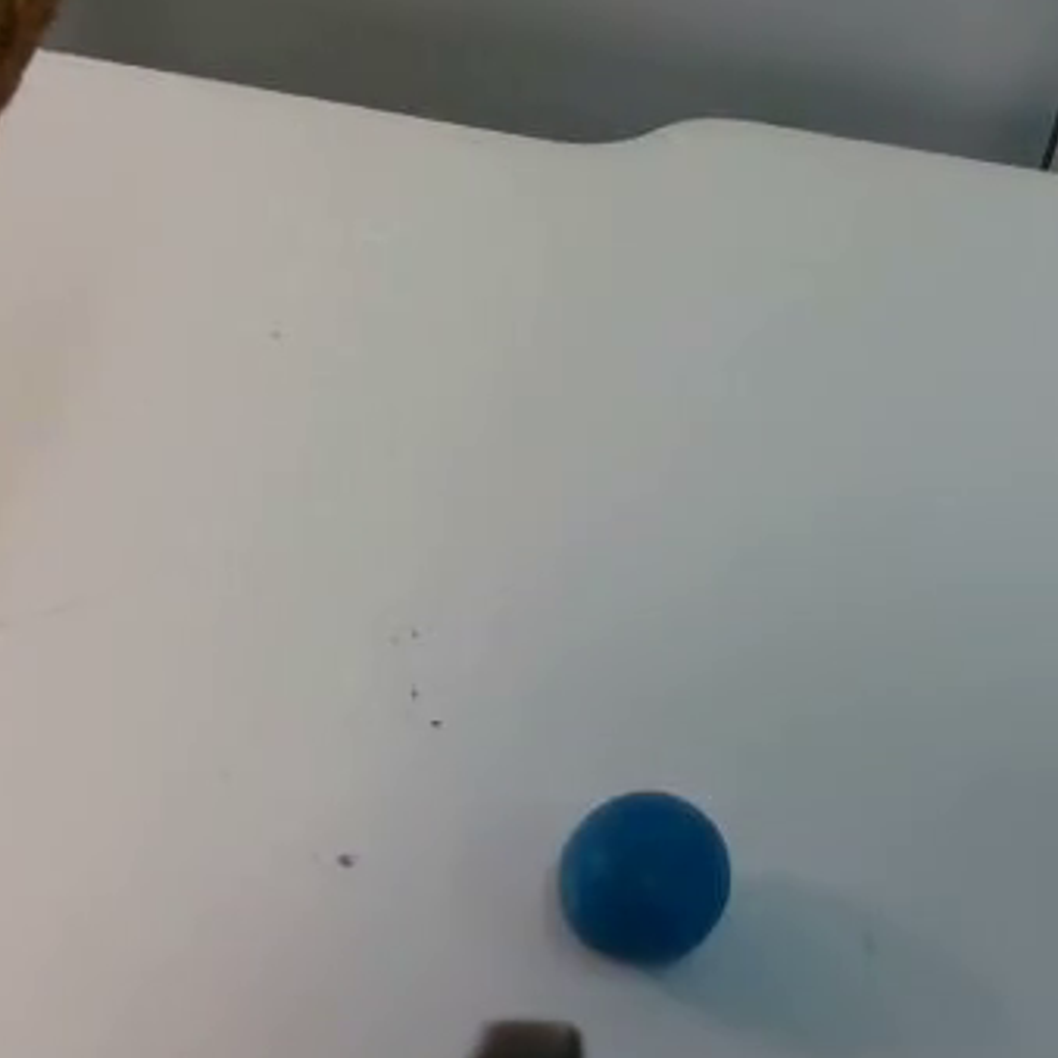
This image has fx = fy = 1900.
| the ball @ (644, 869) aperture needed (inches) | 1.6 |
